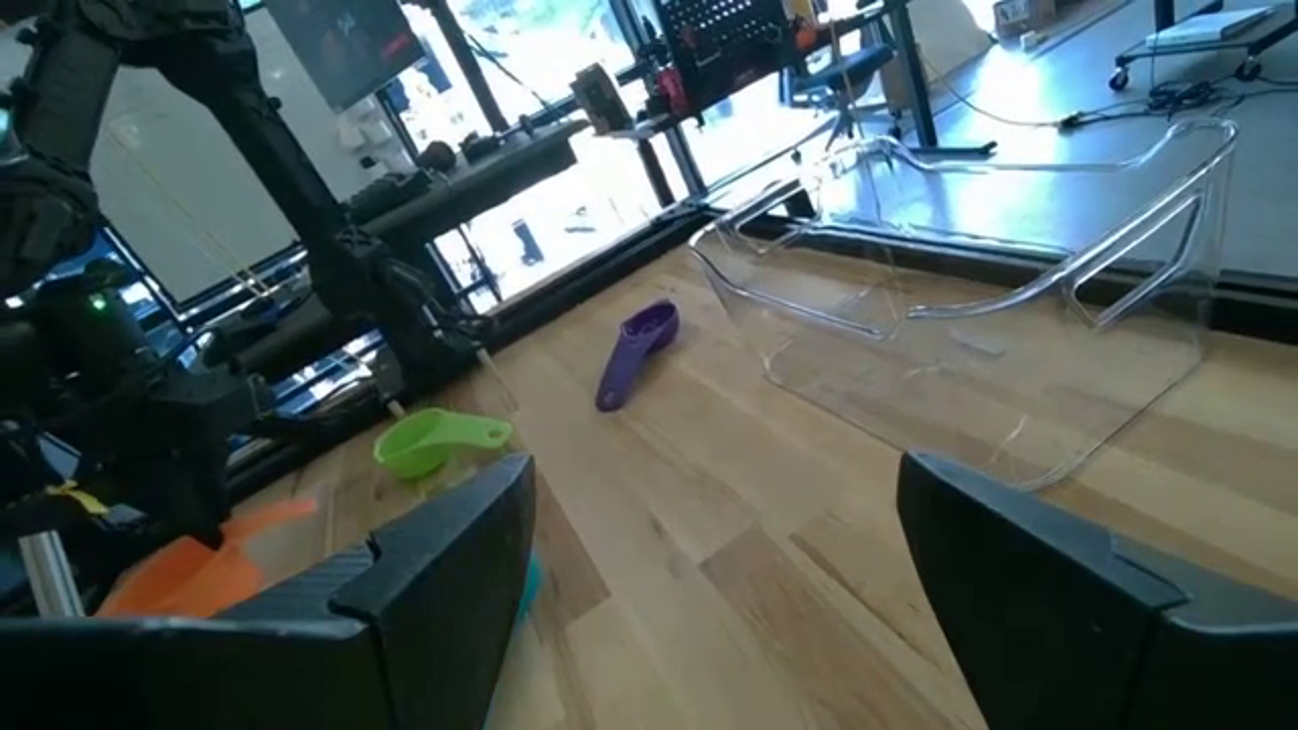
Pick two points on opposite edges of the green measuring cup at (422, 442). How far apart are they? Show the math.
True span ~ 10.5 cm
Endpoints: (376, 461), (489, 417)
Span in pixels = sqrt((489 - 376)**2 + (461 - 417)**2) = 121 px
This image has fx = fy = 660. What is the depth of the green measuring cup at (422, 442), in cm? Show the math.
Distance = focal length * true span / span in pixels = 660 * 10.5 / 121 = 57.3 cm
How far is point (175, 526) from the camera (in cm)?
47.7
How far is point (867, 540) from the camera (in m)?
0.309
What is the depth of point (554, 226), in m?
3.231
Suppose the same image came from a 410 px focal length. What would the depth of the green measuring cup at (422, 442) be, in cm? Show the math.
Distance = focal length * true span / span in pixels = 410 * 10.5 / 121 = 35.6 cm
